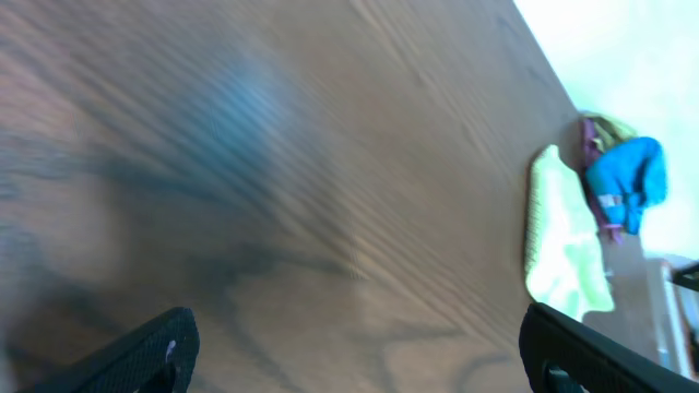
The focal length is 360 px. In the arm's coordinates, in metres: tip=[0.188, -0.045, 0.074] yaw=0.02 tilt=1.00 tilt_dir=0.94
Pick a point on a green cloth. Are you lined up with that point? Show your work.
Green cloth: pixel (564, 268)
Spot straight below the gripper: (211, 311)
Offset right in the image ≈ 0.438 m
Offset up in the image ≈ 0.044 m
Image right, in the arm's axes = (cos(yaw), sin(yaw)) = (cos(0.02), sin(0.02)) = (1.000, 0.020)
Image up, in the arm's axes = (-sin(yaw), cos(yaw)) = (-0.020, 1.000)
Move = offset right × image right + offset up × image up = 0.438 × (1.000, 0.020) + 0.044 × (-0.020, 1.000) = (0.437, 0.053) m
Target = tip + move = (0.188, -0.045) + (0.437, 0.053) = (0.625, 0.008) m
Length of the move = √(0.437² + 0.053²) = 0.440 m
Lined up (within 0.02 m)? 0.440 ≥ 0.02, so no
